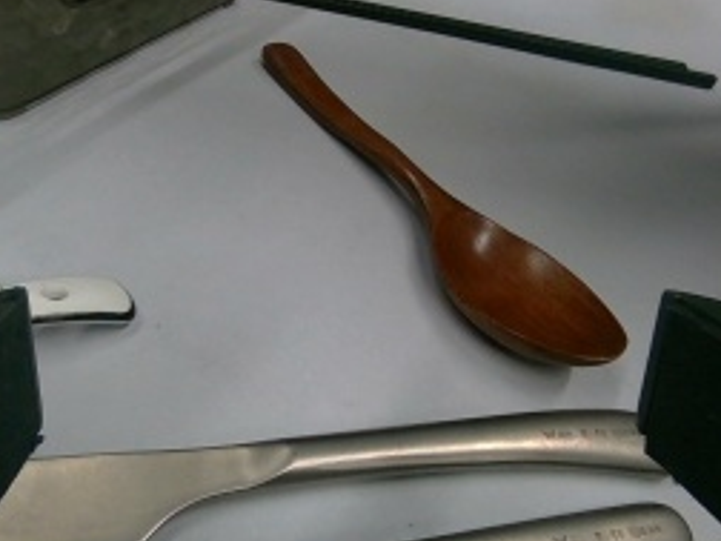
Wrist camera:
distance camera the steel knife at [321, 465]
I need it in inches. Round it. 6
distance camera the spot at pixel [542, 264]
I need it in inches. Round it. 8
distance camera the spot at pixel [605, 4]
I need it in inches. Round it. 16
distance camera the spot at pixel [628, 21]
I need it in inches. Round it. 15
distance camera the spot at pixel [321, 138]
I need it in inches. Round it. 9
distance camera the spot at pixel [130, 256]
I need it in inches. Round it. 7
